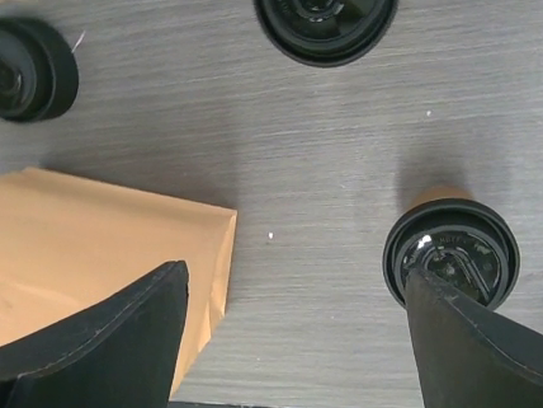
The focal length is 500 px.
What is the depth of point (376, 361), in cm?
47.4
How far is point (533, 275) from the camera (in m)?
0.418
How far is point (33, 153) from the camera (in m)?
0.479
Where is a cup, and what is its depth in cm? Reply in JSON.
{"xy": [449, 237], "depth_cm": 31.3}
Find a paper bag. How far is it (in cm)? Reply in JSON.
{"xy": [10, 221], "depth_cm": 35.4}
